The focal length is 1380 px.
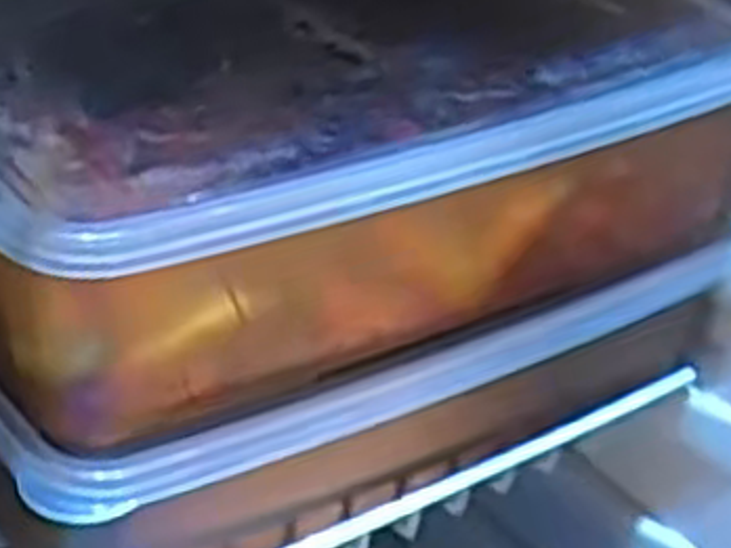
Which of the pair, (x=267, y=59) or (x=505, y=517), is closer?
(x=267, y=59)

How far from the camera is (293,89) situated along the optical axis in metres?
0.37

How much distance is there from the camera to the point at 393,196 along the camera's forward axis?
1.114 ft

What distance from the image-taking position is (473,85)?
1.260 feet

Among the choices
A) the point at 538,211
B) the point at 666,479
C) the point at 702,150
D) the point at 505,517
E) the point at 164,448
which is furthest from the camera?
the point at 505,517

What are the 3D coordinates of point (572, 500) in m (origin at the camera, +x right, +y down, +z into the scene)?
(0.088, 0.097, 0.593)

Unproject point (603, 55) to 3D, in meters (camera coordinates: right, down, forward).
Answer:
(0.068, -0.062, 0.407)

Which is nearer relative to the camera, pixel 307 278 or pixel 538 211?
pixel 307 278

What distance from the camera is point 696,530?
54.8 centimetres

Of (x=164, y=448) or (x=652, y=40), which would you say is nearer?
(x=164, y=448)

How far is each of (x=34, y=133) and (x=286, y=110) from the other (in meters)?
0.07

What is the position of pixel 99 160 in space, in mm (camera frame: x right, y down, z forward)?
(-64, -27, 331)

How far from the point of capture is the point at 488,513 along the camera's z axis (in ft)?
2.17

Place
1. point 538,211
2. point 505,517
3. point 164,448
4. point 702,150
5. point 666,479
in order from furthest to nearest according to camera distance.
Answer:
point 505,517, point 666,479, point 702,150, point 538,211, point 164,448

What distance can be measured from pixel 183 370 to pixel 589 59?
15.2 centimetres

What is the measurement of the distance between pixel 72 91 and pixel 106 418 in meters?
0.09

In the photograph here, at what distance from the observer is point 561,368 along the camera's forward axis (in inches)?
18.86

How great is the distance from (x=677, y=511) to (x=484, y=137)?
0.812 ft

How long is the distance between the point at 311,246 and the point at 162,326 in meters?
0.04

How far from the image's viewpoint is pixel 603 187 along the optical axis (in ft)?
1.33

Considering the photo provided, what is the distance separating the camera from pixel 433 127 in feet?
1.19

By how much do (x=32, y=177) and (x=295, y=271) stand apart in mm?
71

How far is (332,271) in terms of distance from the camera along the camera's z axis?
360 mm
